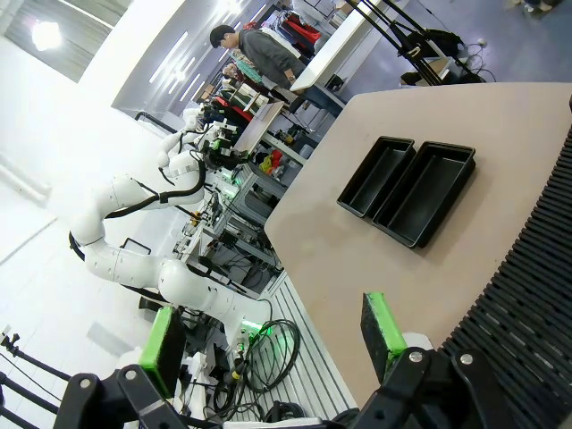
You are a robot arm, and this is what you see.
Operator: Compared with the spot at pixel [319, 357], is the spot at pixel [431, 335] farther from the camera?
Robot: nope
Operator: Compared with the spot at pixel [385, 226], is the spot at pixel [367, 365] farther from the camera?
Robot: nope
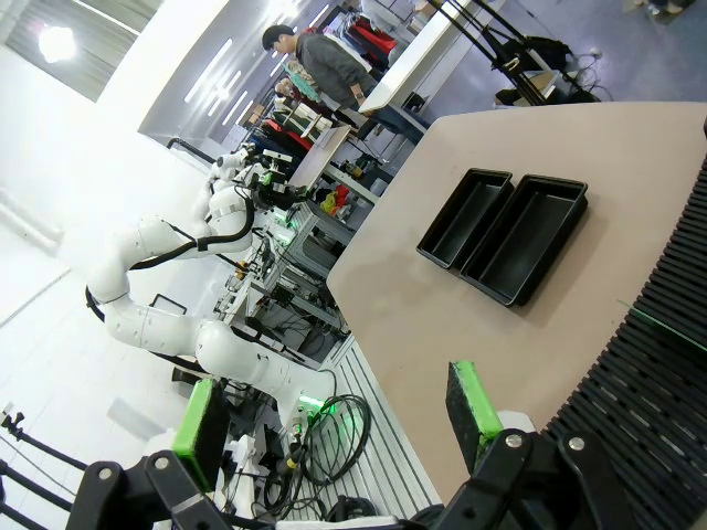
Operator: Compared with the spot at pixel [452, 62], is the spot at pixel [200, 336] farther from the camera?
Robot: nope
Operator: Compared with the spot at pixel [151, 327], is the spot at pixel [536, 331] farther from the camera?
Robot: nope
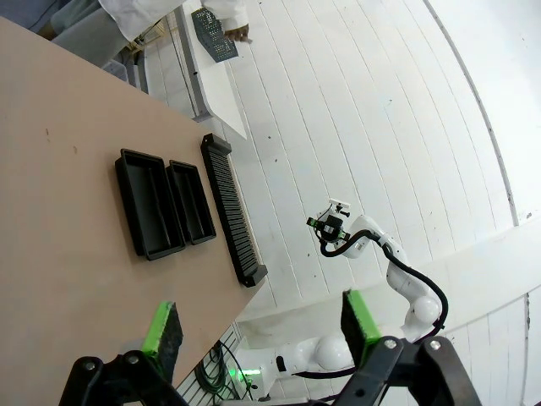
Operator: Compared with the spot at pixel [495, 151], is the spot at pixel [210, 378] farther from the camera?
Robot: nope
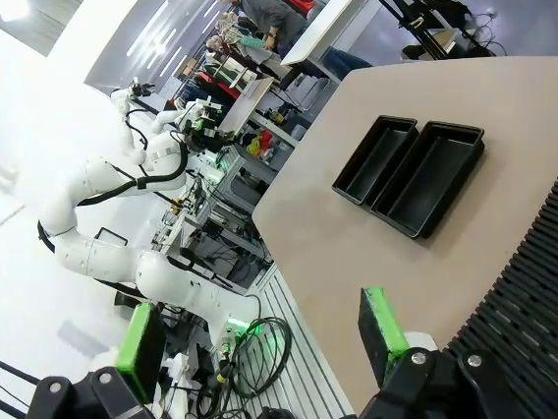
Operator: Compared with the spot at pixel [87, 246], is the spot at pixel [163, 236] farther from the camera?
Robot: yep
